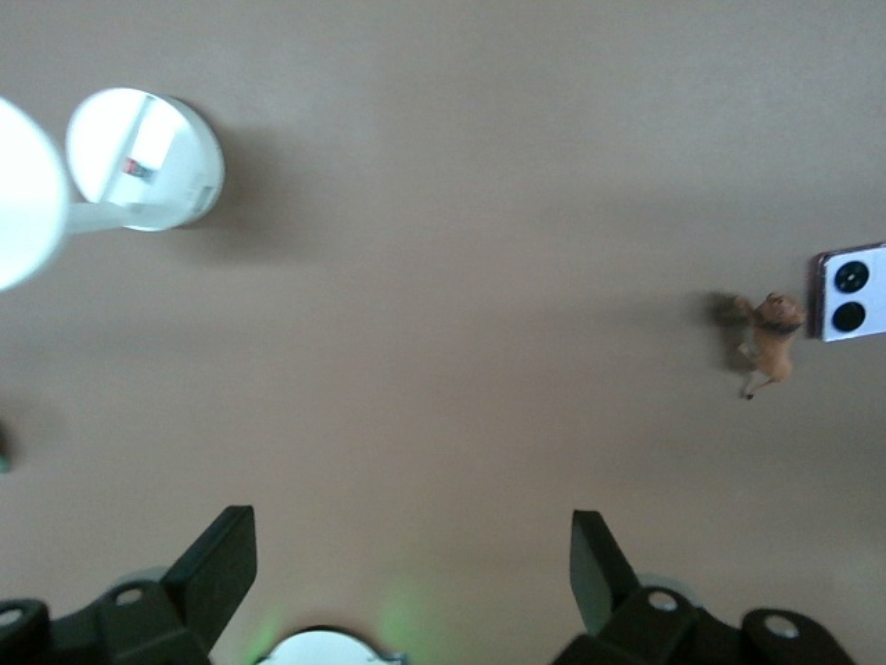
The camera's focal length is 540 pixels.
From the current fingertip position, the lion @ 770,340 is reached by moving 30.5 centimetres right, 3.2 centimetres up and 32.7 centimetres forward.
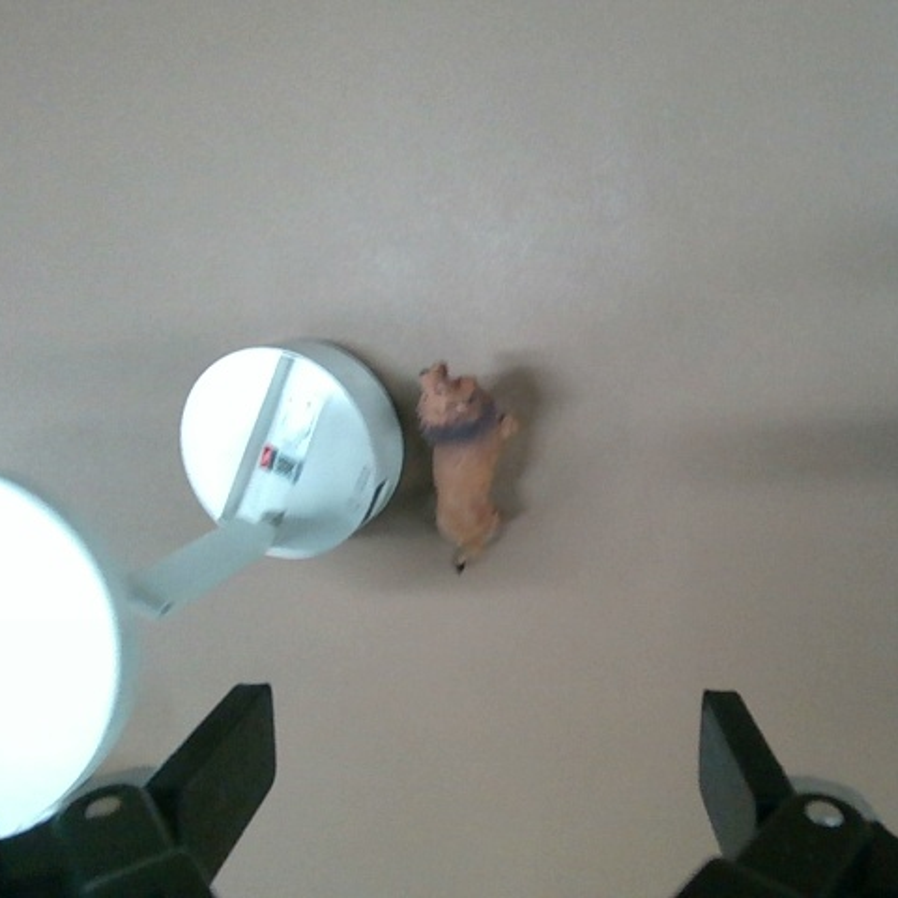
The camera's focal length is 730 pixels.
From the current fingertip position, the lion is reached by moving 2.4 centimetres left, 4.5 centimetres up and 17.7 centimetres forward.
